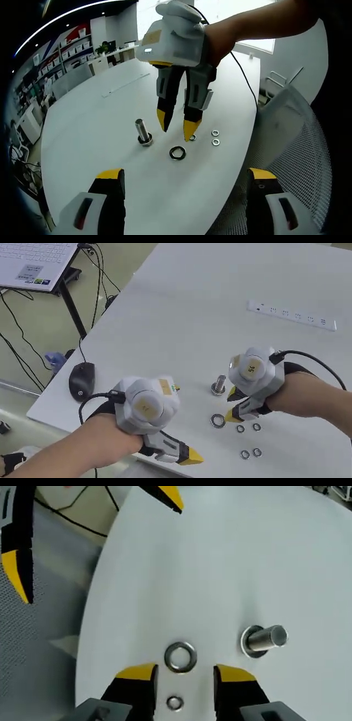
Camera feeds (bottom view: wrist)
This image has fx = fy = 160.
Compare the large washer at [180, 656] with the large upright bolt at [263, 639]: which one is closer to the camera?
The large upright bolt is closest.
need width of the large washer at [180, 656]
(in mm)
That'd be about 34 mm.
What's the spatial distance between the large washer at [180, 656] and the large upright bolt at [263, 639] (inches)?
Estimated: 3 in.
